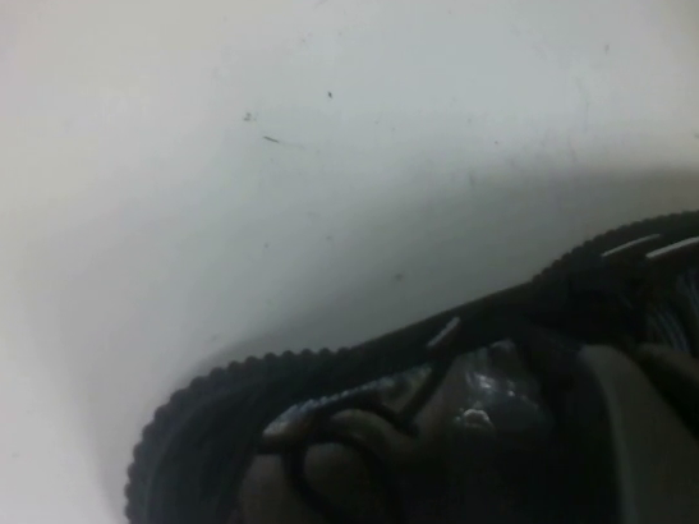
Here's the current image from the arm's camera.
Query: what depth is the surface at (83,105) at
(Unit: centimetres) Number only.
Result: 26.9
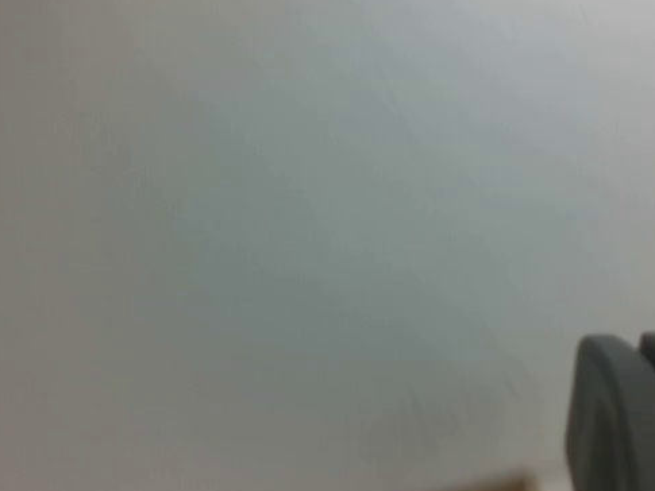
Query: what depth is the surface at (374,201) at
(Unit: centimetres) Number only.
Result: 64.3
